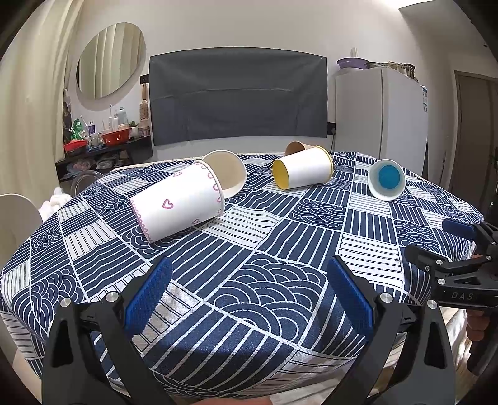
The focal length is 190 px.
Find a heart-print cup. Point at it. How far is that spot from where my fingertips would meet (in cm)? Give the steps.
Where the fingertips would meet: pixel (247, 252), depth ≈ 13.1 cm
Heart-print cup: pixel (189, 197), depth ≈ 18.6 cm
Forward = object depth − fingertip depth = 18.6 − 13.1 = 5.5 cm
Right of the fingertips ≈ -5.8 cm
Down from the fingertips ≈ -4.0 cm
Total distance = √(forward² + right² + down²) = √(5.5² + (-5.8)² + (-4.0)²) = 8.9 cm
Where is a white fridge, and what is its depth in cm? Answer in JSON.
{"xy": [381, 107], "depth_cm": 72.8}
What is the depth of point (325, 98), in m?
1.106
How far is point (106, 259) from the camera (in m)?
0.155
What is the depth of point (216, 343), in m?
0.094
